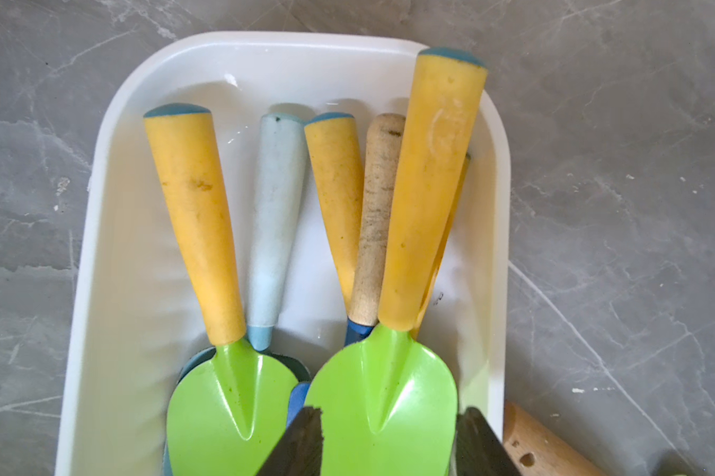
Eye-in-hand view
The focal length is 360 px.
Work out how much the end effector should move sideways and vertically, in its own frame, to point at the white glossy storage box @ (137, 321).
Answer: 11.1 cm to the left, 2.2 cm down.
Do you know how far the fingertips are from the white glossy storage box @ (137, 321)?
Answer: Approximately 12.9 cm.
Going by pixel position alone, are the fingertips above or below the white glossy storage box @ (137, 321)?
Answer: Below.
